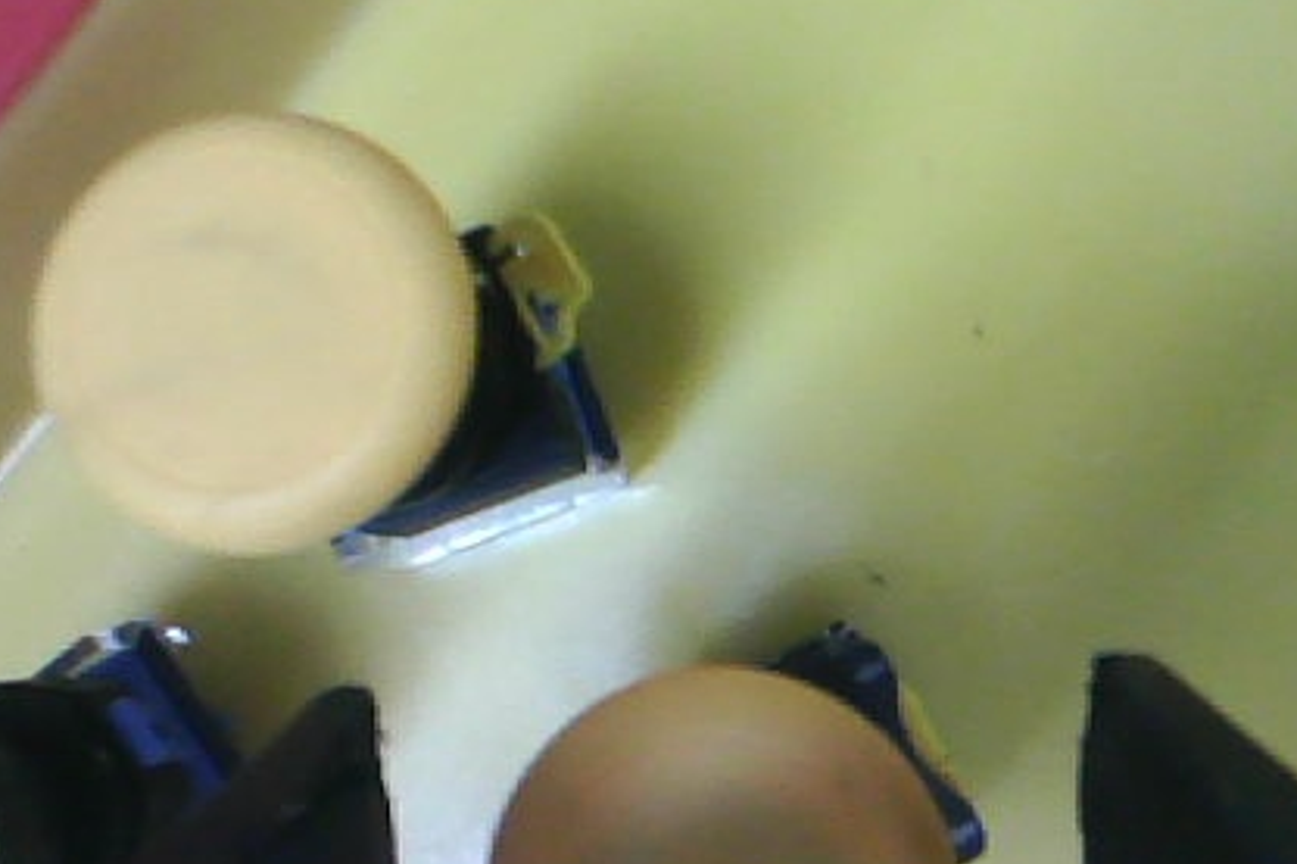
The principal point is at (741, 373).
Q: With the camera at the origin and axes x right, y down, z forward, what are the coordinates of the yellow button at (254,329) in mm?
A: (-40, -4, 127)
